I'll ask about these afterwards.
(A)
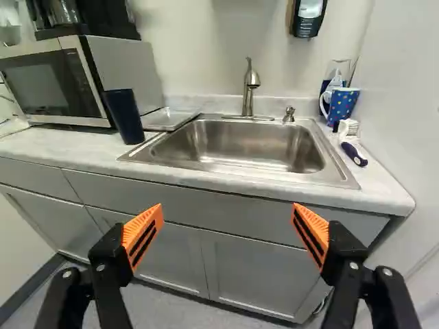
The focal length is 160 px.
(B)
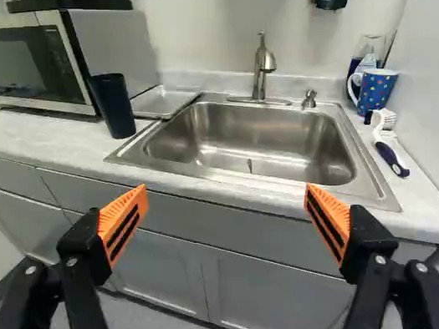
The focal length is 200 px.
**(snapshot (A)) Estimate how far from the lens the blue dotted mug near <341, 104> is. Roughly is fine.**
610 millimeters

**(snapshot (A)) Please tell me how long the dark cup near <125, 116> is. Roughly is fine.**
168 millimeters

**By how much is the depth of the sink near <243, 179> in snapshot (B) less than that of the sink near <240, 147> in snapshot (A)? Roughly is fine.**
423 millimeters

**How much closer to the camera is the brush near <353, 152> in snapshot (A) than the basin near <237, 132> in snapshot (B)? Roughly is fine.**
392 millimeters

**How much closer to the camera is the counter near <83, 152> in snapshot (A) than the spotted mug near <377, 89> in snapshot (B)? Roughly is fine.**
82 millimeters

